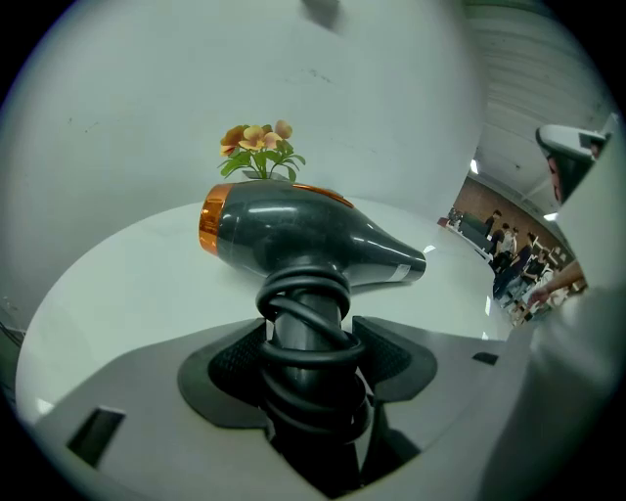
- From the camera's point of view, is point <367, 139> or point <327, 320> farther away?
- Point <367, 139>
- From the camera's point of view, is point <319, 341> or point <303, 243> farther away?
- Point <303, 243>
- Please estimate how far point <327, 320> lies from point <260, 258>. [mm]
- 62 millimetres
- Check whether the distance from the camera to point <308, 317> exceeds 120 millimetres. Write 1 for yes and 0 for no.
- 0
- What's the distance between point <303, 243> and point <308, 317> (mm)?
- 49 millimetres
- Find the distance between point <226, 229> and the camera. [mm]
- 99 millimetres
